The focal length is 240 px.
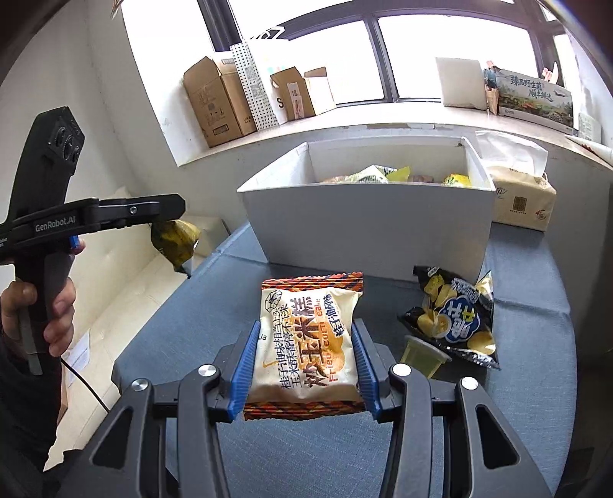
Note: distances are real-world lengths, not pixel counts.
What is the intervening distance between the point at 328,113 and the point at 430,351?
2.685 ft

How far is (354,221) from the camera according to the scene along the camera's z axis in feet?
0.76

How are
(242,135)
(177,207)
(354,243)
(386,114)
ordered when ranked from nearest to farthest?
1. (177,207)
2. (354,243)
3. (386,114)
4. (242,135)

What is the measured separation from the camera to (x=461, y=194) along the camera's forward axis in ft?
0.52

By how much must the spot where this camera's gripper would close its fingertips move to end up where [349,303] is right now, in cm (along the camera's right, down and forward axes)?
(2.3, -1.7, -1.1)

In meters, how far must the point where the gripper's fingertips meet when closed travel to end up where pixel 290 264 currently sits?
0.21

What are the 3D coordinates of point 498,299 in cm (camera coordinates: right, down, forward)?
(21.5, 3.7, 19.0)

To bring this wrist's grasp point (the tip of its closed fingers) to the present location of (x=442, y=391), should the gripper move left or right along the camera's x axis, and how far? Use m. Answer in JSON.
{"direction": "right", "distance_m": 0.049}

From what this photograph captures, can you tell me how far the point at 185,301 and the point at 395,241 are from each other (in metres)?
0.31

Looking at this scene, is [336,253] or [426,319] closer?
[426,319]

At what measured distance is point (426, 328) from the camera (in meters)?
0.18

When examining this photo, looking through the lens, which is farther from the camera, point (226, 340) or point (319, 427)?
point (226, 340)

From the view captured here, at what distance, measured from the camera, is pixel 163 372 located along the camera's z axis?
0.24 meters

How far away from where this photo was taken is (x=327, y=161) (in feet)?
1.33

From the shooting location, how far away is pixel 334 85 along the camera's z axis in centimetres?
82.3

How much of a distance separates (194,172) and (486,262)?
922mm

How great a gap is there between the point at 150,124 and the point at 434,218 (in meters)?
1.07

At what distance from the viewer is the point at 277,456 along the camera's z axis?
149 millimetres

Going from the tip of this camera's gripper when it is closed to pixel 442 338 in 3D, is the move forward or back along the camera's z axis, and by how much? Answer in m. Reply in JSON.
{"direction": "forward", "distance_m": 0.042}

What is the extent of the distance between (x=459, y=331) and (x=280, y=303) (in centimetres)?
15.5

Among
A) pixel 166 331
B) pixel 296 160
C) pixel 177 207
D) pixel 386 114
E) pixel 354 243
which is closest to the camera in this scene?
pixel 177 207

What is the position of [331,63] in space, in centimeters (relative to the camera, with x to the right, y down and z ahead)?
(12.9, -88.7, 75.0)

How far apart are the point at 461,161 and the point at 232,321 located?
411 millimetres

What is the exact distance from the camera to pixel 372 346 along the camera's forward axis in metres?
0.09

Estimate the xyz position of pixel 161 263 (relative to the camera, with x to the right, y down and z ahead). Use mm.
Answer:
(-711, -8, 1045)

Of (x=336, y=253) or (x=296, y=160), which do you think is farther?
(x=296, y=160)

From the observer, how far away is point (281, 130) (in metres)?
0.62
